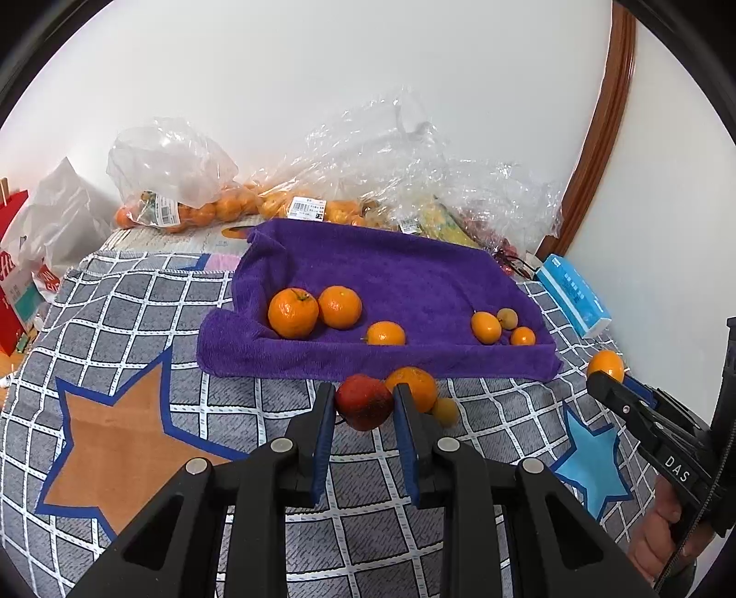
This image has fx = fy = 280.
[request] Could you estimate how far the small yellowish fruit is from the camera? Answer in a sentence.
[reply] The depth of the small yellowish fruit is 207 millimeters.
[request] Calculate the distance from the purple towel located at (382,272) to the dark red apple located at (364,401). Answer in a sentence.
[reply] The purple towel and the dark red apple are 262 millimeters apart.
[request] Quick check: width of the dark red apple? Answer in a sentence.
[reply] A grasp on the dark red apple requires a jaw opening of about 22 millimeters.
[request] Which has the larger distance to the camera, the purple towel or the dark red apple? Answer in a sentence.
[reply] Between the purple towel and the dark red apple, the one lying at greater depth is the purple towel.
